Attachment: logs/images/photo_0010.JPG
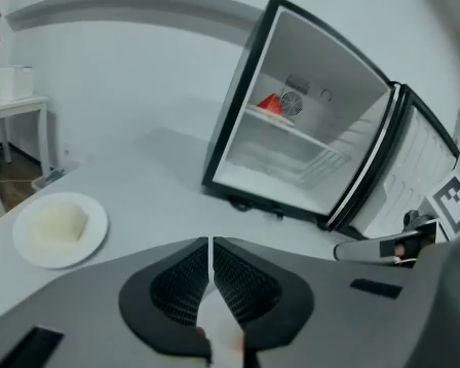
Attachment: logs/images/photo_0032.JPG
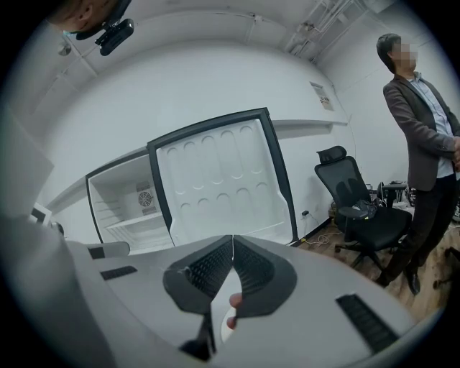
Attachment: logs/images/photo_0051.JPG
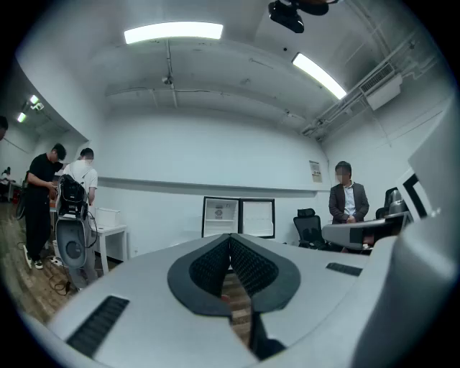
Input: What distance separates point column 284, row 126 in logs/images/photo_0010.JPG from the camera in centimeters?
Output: 34.7
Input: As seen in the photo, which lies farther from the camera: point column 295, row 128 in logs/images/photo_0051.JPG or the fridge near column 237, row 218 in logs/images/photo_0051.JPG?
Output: point column 295, row 128 in logs/images/photo_0051.JPG
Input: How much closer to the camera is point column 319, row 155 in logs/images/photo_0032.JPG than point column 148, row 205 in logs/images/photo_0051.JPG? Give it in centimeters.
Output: 55.7
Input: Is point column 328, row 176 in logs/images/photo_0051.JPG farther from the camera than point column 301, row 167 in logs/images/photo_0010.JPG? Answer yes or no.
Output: Yes
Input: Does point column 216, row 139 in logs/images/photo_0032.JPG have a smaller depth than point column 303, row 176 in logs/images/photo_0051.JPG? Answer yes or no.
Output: Yes
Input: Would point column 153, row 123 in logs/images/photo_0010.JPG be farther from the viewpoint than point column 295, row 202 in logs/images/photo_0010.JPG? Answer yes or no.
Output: Yes
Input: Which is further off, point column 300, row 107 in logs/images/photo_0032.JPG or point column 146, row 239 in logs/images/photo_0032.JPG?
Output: point column 300, row 107 in logs/images/photo_0032.JPG
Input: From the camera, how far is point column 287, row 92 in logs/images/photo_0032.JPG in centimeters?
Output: 99.6
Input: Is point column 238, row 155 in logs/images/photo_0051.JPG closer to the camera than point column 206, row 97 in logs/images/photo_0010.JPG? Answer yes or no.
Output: No
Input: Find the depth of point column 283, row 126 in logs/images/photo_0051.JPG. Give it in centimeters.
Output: 236.4
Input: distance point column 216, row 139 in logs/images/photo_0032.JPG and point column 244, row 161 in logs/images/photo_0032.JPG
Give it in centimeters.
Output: 10.8
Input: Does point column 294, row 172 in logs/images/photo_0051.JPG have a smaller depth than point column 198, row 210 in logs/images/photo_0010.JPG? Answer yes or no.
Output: No
